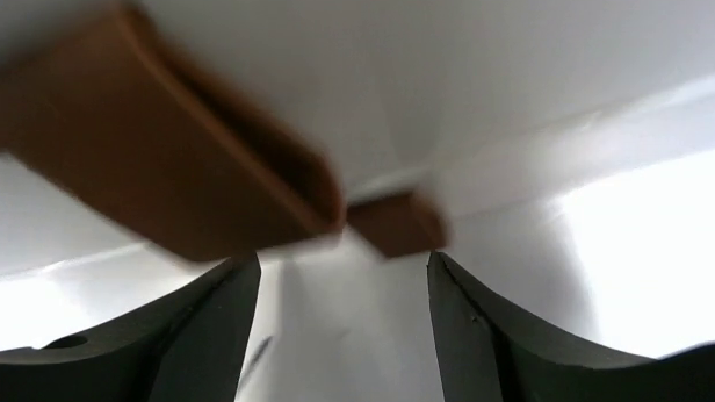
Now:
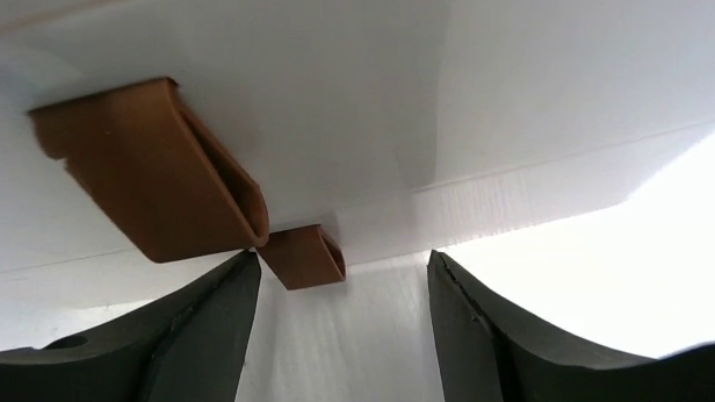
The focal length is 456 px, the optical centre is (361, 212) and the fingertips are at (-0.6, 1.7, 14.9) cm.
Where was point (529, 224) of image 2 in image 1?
[676, 156]
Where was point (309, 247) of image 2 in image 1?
[397, 218]
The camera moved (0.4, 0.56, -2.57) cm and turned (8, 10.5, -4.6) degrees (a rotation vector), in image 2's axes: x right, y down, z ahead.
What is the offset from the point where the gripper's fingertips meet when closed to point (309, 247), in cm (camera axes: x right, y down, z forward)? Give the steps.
In image 1: (397, 218)
Lens distortion: small
Corrected for the turn = (397, 218) rotated by (-8, -10.5, 4.6) degrees = (310, 282)
Disparity in y = 282 - 247 = 35 px
Pixels from centre = 282 - 212 = 70 px
Depth = (focal length × move down - pixels from centre × move ahead) / disparity = (456 × 0.56 - 70 × (-2.57)) / 35 = (255.36 - (-179.9)) / 35 = 435.26 / 35 = 12.4 cm
Right of the camera = (x - centre x) × depth / focal length = (309 - 361) × 12.4 / 456 = -1.4 cm
Down from the camera = (y - centre y) × depth / focal length = (247 - 212) × 12.4 / 456 = 1.0 cm
Offset = (right, down, depth) - fingertips = (-1.4, 1.0, 12.4) - (-0.6, 1.7, 14.9) = (-0.8, -0.7, -2.5) cm
Between the fingers? no
